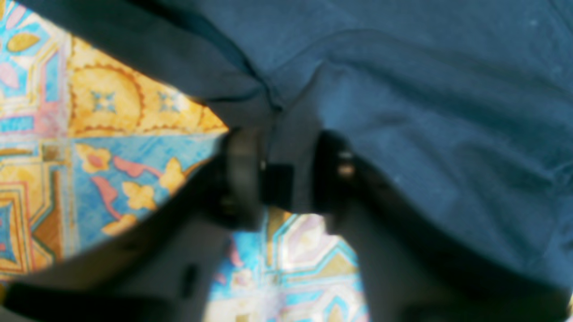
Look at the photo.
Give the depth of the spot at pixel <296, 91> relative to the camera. 11.2 cm
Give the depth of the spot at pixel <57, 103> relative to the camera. 11.2 cm
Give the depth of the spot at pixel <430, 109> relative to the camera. 12.5 cm
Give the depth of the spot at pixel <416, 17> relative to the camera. 12.6 cm
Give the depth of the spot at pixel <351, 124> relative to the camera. 11.9 cm
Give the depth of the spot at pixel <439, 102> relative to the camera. 12.4 cm
